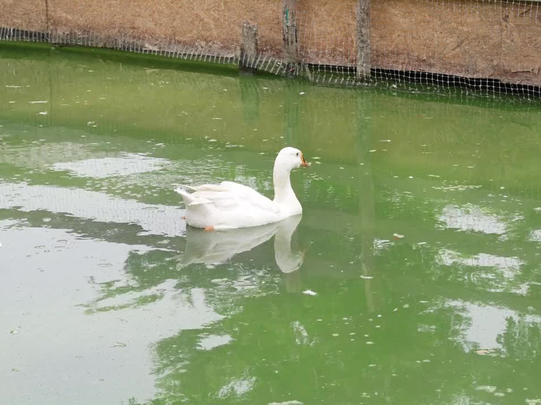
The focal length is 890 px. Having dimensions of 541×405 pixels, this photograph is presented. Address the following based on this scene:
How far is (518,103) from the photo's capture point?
11.7 metres

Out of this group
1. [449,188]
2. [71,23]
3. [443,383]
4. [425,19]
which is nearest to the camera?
[443,383]

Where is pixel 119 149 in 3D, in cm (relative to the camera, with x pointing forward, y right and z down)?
(962, -163, -57)

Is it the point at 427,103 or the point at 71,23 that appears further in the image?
the point at 71,23

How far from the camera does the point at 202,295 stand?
6143mm

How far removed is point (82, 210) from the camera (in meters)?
7.70

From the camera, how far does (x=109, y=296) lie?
20.0 ft

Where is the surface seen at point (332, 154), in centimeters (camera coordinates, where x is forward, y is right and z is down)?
(947, 66, -51)

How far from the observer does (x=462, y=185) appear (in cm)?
843

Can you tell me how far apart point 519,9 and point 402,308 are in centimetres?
698

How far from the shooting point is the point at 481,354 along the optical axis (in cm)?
533

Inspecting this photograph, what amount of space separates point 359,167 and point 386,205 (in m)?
1.15

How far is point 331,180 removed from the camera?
867cm

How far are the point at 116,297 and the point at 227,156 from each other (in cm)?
353

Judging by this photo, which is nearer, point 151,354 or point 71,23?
point 151,354

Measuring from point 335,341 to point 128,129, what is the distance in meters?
5.63

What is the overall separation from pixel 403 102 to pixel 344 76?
64.0 inches

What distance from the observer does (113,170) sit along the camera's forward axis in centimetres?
886

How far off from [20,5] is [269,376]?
39.3 ft

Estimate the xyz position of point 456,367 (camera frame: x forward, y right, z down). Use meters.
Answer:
(5.19, 1.09, 0.97)

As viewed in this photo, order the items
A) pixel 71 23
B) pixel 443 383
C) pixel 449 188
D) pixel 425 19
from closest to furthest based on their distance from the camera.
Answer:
pixel 443 383 → pixel 449 188 → pixel 425 19 → pixel 71 23

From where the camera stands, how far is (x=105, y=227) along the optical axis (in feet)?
24.0
